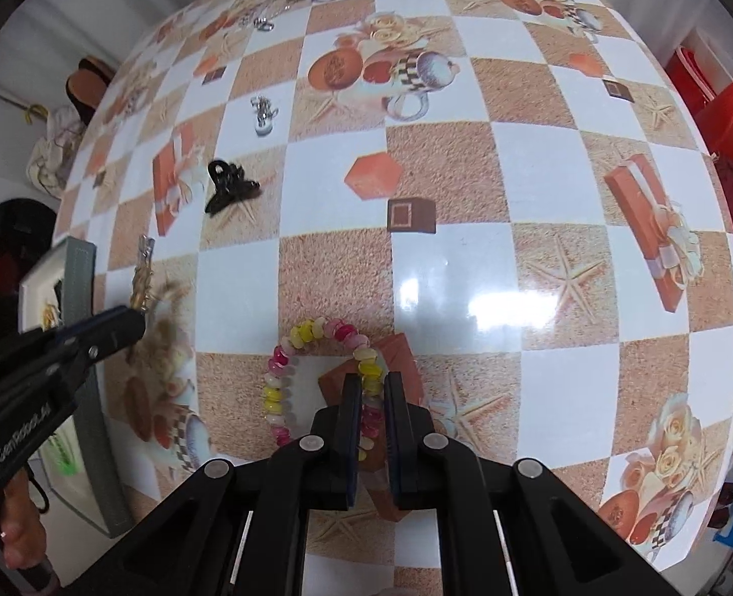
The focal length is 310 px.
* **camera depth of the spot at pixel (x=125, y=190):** 0.218 m
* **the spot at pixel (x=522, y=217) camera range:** 0.145 m
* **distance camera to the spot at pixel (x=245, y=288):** 0.173 m
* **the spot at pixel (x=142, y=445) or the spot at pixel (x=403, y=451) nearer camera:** The spot at pixel (x=403, y=451)
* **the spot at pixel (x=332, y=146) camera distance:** 0.173 m
